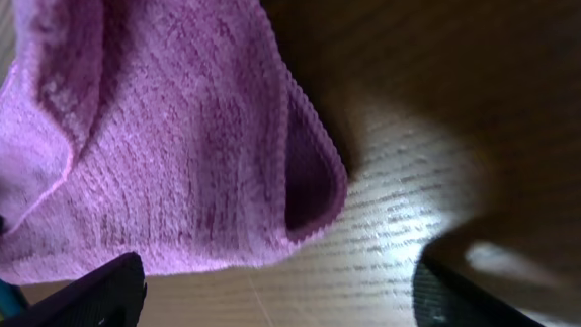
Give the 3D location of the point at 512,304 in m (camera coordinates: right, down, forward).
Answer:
(0.058, 0.037, 0.088)

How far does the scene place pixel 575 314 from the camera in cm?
8.2

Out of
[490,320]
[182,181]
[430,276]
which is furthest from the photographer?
[182,181]

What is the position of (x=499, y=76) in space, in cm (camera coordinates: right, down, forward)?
(4.5, -1.9, 7.2)

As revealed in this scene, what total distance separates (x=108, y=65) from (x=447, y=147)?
114mm

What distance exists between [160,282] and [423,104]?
166 millimetres

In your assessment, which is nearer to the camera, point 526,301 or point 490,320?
point 490,320

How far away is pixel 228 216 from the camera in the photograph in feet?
0.36

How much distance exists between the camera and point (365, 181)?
97mm

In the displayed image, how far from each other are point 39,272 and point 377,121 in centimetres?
25.0

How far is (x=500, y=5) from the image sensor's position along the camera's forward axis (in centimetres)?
6.8

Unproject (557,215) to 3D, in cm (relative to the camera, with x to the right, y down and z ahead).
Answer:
(6.0, 1.2, 7.6)

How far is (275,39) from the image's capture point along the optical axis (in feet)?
0.29

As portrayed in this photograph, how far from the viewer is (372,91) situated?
0.09 metres

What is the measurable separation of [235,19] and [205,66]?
0.056ft

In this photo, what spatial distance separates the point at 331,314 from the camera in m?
0.12

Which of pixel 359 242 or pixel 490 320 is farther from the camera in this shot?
pixel 359 242

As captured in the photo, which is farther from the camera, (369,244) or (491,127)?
(369,244)

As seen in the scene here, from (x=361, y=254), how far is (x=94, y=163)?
0.12 metres

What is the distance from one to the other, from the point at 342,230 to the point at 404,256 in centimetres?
2.0

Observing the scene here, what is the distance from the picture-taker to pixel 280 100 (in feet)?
0.29

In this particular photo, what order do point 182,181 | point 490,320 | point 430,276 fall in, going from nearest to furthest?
point 490,320
point 430,276
point 182,181

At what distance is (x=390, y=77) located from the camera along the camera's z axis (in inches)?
3.29
